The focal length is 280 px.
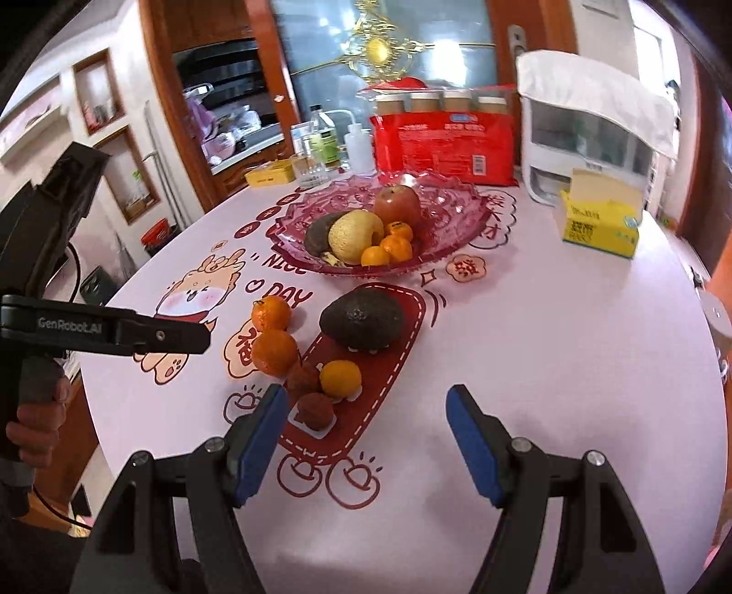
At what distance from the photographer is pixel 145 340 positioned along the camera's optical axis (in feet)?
0.333

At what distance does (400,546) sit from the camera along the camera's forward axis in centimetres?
14.3

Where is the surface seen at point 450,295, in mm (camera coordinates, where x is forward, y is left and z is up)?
(296, -91, 21)

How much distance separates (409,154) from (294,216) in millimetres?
279

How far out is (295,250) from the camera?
12.41 inches

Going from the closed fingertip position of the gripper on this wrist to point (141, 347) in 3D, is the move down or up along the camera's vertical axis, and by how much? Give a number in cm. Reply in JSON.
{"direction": "up", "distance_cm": 2.1}

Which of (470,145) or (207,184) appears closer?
(470,145)

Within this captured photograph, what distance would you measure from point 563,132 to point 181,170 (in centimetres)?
167.0

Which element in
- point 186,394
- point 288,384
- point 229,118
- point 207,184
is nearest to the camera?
point 288,384

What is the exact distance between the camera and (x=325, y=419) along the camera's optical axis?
0.205 metres

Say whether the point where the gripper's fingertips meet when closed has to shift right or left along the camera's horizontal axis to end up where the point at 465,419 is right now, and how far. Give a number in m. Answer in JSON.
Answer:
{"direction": "right", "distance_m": 0.034}

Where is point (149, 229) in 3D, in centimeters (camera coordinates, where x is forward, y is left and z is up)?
(129.1, 135.2, 53.4)

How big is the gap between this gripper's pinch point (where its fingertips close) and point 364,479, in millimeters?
103

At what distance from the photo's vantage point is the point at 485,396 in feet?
0.694

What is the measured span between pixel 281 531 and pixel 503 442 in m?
0.187

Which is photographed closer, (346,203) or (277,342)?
(277,342)

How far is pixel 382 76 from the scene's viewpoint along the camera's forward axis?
52.1 cm

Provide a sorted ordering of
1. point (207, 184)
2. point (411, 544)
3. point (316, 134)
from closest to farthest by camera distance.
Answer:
1. point (411, 544)
2. point (316, 134)
3. point (207, 184)

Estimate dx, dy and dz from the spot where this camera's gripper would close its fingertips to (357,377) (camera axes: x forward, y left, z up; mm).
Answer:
(94, 8, -14)

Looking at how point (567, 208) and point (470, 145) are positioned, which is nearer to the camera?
point (567, 208)

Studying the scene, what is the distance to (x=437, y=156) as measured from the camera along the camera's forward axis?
46.9cm

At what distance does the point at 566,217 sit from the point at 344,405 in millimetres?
378

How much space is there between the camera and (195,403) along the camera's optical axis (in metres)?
0.252

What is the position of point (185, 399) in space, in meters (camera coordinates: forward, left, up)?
(0.258, 0.206, -0.095)

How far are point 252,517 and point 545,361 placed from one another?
0.288 metres

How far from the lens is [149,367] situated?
30.2 centimetres

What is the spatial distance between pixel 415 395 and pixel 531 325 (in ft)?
0.464
